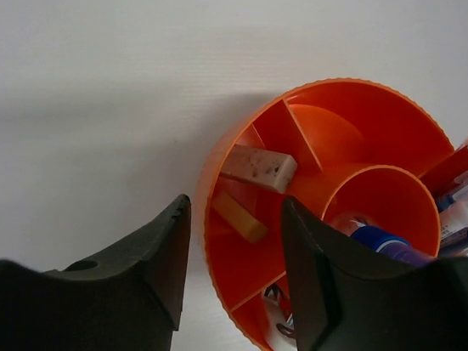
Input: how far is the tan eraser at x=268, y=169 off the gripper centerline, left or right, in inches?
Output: right 0.7 in
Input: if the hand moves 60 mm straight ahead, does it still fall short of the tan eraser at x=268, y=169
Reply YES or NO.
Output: NO
